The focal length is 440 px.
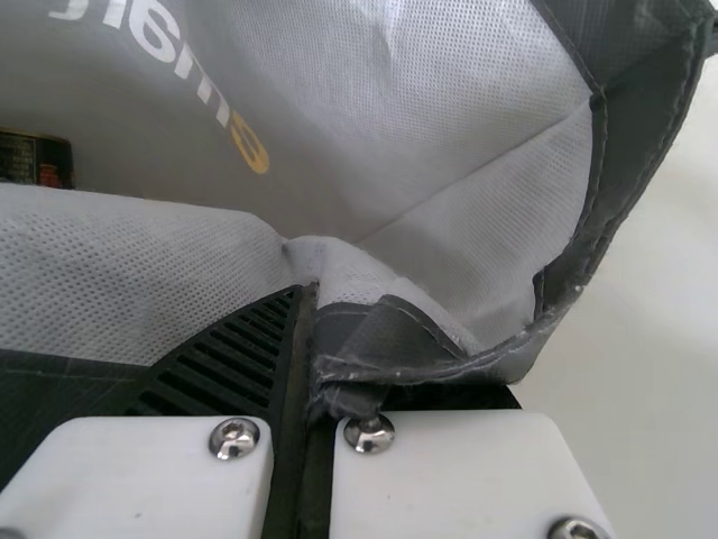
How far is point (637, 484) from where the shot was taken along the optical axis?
1.028 feet

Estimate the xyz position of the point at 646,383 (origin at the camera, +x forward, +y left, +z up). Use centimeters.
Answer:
(33.7, -22.2, -8.8)

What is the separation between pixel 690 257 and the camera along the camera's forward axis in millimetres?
370

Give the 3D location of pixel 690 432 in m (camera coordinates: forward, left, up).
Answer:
(0.321, -0.244, -0.121)

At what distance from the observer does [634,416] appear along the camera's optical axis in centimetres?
33.0

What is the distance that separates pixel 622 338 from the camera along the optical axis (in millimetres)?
352

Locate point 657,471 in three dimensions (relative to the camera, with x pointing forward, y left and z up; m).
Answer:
(0.315, -0.215, -0.146)

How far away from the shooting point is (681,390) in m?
0.333

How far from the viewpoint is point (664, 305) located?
0.358m

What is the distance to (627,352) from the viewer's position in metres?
0.348

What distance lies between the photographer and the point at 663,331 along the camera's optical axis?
350mm

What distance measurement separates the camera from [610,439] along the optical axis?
1.070 ft
